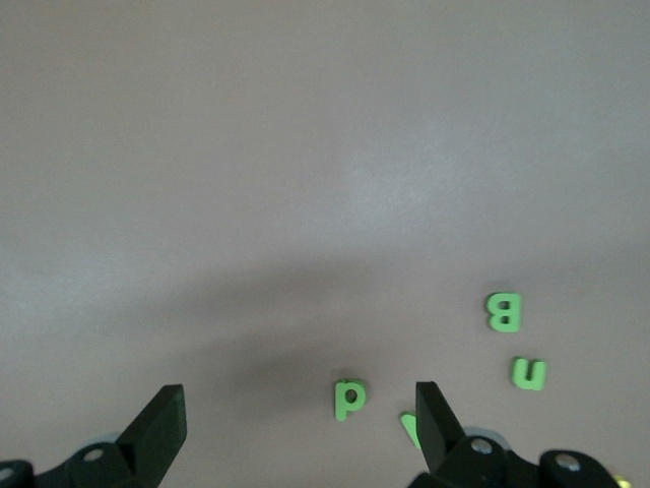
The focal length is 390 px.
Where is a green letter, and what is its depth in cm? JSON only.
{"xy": [504, 305], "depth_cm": 25.0}
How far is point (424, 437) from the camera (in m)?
0.135
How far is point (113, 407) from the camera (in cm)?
26.0
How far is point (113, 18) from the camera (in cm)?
24.8
